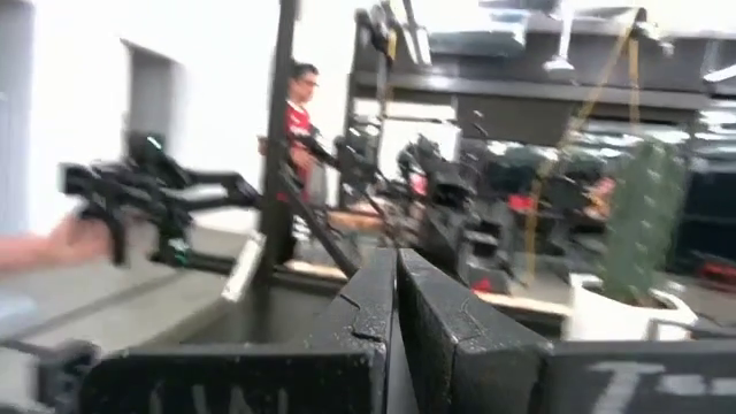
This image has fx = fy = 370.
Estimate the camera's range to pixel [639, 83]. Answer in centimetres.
Its depth is about 343.3 centimetres.
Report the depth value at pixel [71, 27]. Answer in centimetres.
351.0 centimetres or so.
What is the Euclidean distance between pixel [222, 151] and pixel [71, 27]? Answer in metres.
Best guess: 1.732 metres.
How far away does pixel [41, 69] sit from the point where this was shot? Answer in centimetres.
344.1 centimetres, roughly.
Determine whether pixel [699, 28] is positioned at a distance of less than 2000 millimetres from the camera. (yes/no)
No.
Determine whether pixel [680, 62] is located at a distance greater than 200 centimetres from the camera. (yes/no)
Yes.
